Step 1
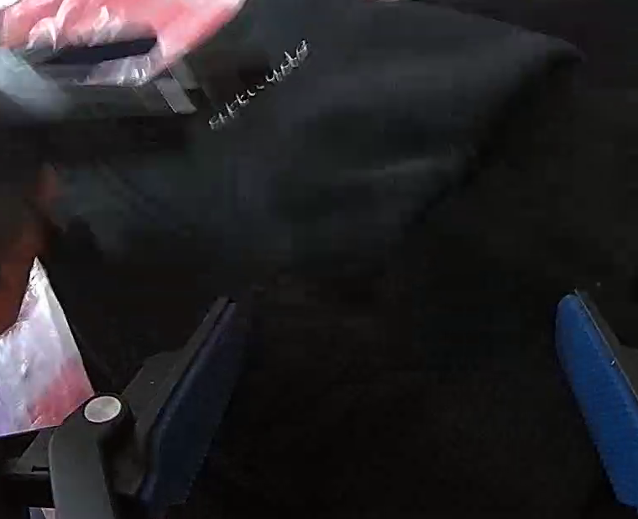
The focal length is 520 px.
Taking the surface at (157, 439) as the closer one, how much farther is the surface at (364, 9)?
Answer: 0.144 m
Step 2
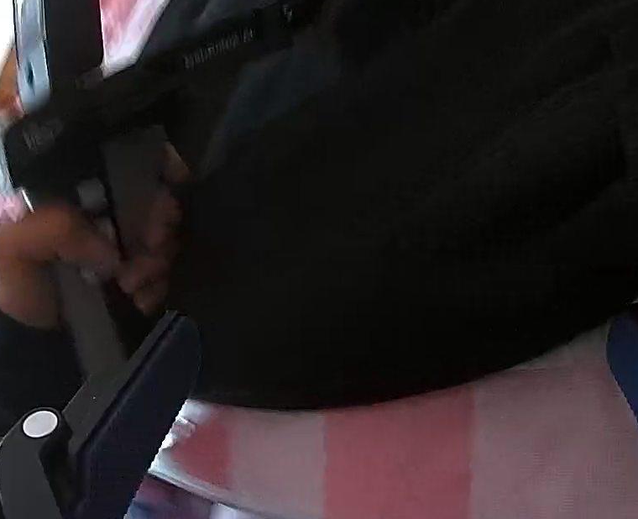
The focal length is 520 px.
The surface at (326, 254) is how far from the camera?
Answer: 0.167 m
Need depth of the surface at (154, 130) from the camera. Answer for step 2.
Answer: 0.217 m
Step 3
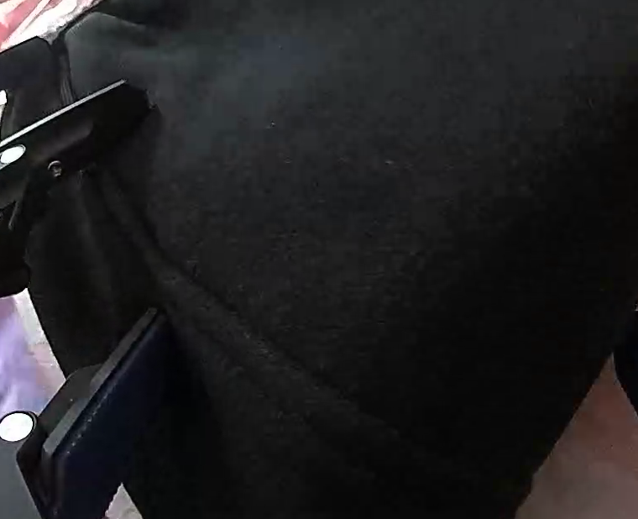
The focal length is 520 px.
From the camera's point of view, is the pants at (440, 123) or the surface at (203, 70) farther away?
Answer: the surface at (203, 70)
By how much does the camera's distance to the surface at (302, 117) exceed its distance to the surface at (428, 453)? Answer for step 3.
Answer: 0.034 m
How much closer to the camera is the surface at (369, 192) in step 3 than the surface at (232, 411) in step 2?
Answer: 0.107 m
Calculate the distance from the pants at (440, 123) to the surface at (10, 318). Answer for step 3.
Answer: 0.428 m
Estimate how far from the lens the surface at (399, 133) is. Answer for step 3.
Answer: 0.104 m
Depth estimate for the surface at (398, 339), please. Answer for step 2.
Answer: 0.144 m
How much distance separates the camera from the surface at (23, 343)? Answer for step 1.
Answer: 0.244 m
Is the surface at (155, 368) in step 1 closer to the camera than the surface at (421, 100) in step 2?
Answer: yes
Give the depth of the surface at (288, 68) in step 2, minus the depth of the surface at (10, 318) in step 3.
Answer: -0.173 m
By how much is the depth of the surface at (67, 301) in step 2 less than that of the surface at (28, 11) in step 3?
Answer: 0.407 m
